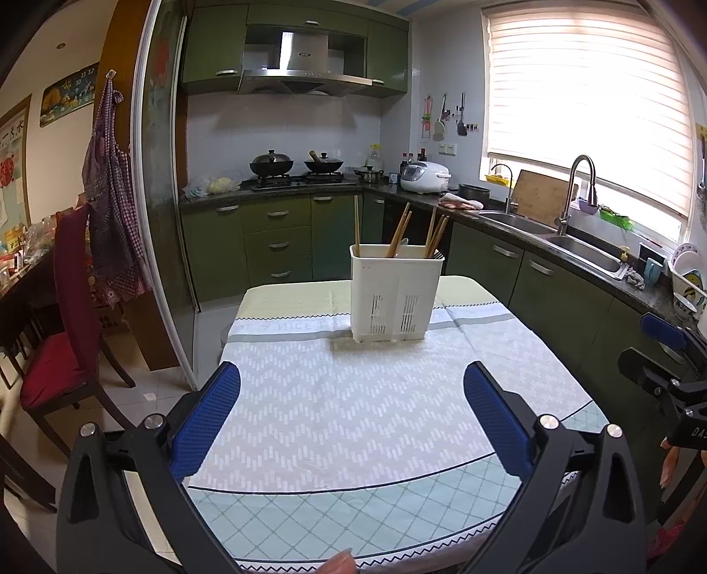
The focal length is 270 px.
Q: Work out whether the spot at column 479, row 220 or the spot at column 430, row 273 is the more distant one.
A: the spot at column 479, row 220
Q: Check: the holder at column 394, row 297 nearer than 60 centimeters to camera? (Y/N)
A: Y
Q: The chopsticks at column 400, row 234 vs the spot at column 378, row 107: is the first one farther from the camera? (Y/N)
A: N
